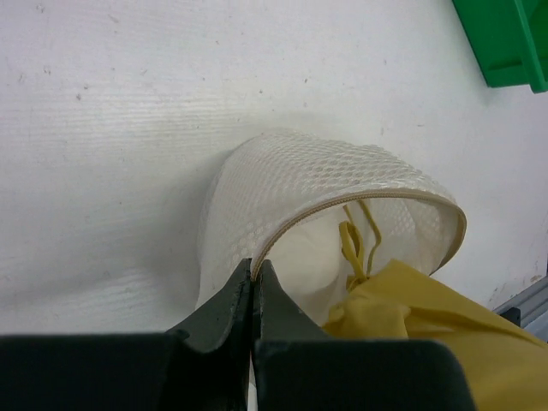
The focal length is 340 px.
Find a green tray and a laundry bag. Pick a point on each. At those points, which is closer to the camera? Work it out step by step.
Green tray: pixel (507, 30), depth ~ 35.6 cm
Laundry bag: pixel (280, 197), depth ~ 15.4 cm
Compare the depths: 15.4 < 35.6
Closer: laundry bag
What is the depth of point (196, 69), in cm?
21.7
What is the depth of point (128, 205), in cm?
20.1
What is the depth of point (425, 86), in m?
0.356
